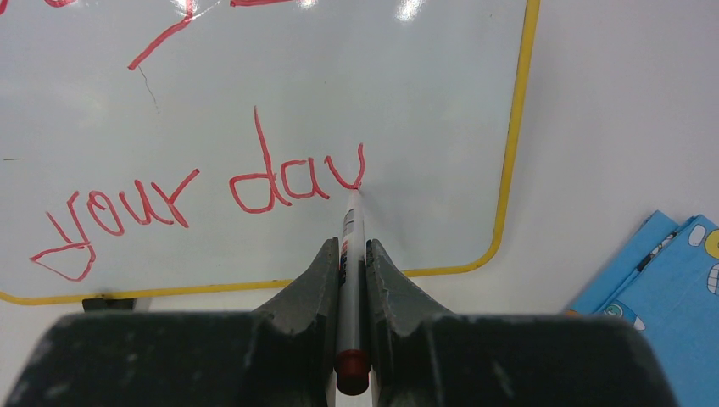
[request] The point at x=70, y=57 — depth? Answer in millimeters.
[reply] 186 millimeters
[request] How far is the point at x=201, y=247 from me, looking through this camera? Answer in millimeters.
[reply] 245 millimeters
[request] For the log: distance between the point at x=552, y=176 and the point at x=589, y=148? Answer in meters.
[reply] 0.047 meters
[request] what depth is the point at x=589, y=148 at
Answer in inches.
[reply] 12.6 inches
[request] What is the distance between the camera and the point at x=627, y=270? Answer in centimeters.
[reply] 27.3 centimeters
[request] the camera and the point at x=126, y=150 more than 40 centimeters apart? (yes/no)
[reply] No
